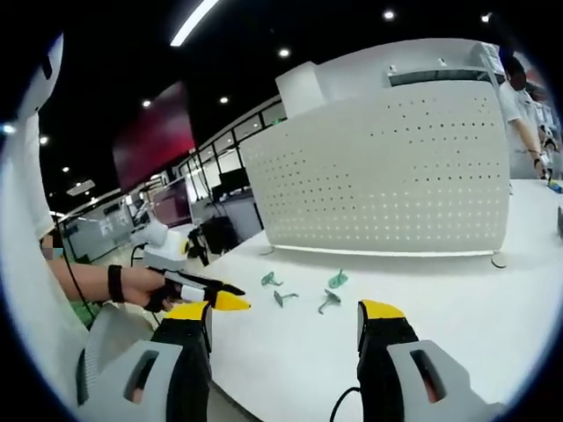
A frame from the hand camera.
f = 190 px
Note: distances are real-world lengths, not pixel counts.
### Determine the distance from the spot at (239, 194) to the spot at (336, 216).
I get 260.4 cm.

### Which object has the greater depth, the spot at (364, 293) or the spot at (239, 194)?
I'd go with the spot at (239, 194).

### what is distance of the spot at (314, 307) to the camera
The spot at (314, 307) sits about 32.2 cm away.

